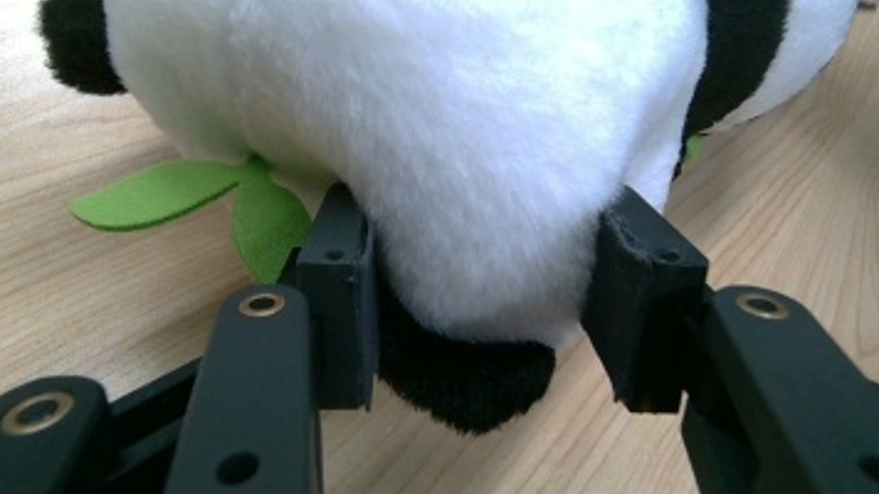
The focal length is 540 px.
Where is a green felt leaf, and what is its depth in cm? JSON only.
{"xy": [270, 218], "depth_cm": 10.6}
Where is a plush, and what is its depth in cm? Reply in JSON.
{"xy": [475, 65], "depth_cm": 7.8}
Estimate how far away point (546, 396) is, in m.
0.150
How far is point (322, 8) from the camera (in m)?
0.077
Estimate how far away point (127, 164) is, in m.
0.157
